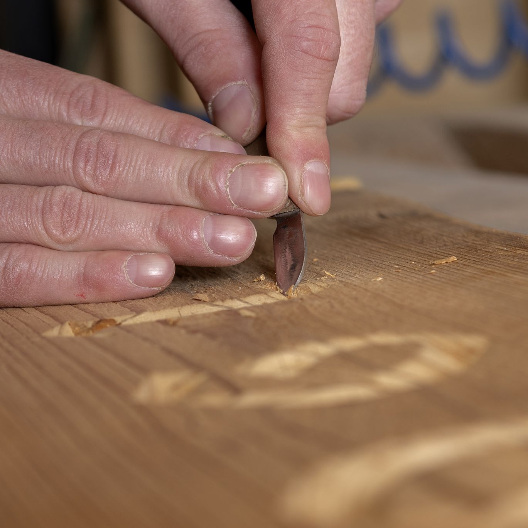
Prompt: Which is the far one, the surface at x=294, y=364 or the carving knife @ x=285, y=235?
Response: the carving knife @ x=285, y=235

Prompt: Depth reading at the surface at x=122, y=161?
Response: 0.273 m

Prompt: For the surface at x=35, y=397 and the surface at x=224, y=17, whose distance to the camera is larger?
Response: the surface at x=224, y=17

